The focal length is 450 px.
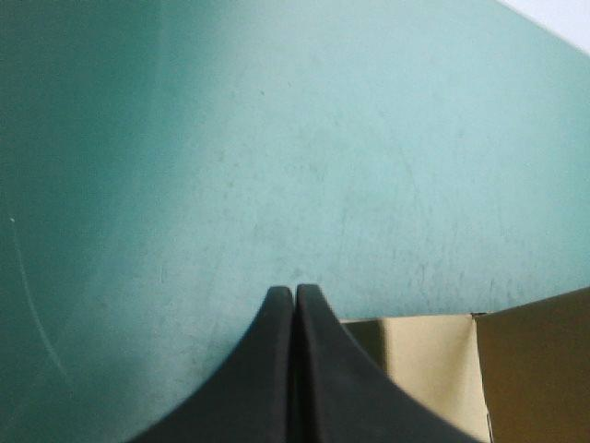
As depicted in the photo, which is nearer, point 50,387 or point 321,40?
point 50,387

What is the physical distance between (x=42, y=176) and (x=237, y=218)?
0.115 meters

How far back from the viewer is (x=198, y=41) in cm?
33.1

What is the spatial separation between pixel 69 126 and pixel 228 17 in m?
0.146

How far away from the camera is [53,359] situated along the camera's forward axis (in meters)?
0.239

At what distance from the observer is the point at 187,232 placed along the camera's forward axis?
286mm

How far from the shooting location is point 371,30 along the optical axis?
0.412 m

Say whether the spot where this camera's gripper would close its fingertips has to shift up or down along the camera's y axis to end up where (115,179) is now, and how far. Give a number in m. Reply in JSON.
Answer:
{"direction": "up", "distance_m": 0.043}

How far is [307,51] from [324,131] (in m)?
0.072

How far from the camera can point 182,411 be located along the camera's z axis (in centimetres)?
6.5

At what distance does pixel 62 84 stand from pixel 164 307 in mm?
149

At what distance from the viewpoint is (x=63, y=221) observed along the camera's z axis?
0.260 meters

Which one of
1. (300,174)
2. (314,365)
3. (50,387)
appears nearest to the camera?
(314,365)

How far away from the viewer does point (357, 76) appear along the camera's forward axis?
15.20 inches

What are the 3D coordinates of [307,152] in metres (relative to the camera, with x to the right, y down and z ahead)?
(0.012, -0.034, 0.338)

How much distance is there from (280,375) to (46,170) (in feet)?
0.779

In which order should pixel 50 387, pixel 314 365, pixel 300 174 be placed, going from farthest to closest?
pixel 300 174, pixel 50 387, pixel 314 365

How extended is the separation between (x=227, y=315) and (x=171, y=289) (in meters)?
0.038

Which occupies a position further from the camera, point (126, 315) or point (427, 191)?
point (427, 191)

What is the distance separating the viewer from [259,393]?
0.070 m

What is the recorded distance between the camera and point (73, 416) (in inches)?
9.18

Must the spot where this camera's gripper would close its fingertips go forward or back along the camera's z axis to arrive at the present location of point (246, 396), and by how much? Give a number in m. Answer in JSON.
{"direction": "back", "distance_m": 0.051}

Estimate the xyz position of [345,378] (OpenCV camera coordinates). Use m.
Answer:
(0.009, 0.029, 0.075)

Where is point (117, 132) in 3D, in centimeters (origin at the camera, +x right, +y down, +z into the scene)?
(-10.8, -4.1, 28.5)

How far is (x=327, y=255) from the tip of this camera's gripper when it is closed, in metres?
0.203

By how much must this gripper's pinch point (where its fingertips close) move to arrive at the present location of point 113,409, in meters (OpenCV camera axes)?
(-0.095, 0.079, 0.122)
